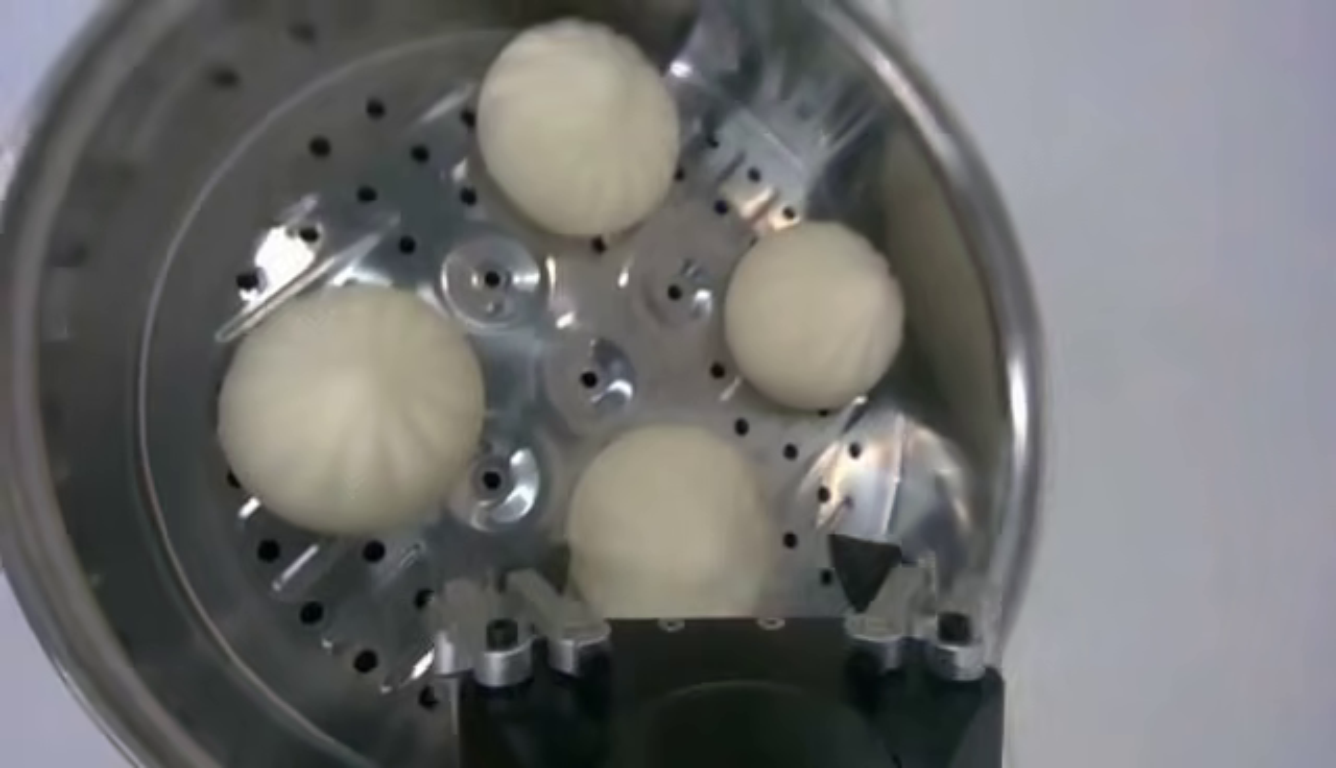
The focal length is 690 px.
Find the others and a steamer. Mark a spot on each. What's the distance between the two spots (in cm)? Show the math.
Others: at (351, 408), depth ≈ 18.3 cm
Steamer: at (84, 251), depth ≈ 16.9 cm
Offset in the image plane ≈ 7.1 cm
Depth offset = 18.3 − 16.9 = 1.4 cm
Distance = √(offset in the image plane² + depth offset²) = √(7.1² + 1.4²) = 7.2 cm
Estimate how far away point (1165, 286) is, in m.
0.390
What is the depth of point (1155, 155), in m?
0.393
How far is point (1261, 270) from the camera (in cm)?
37.1
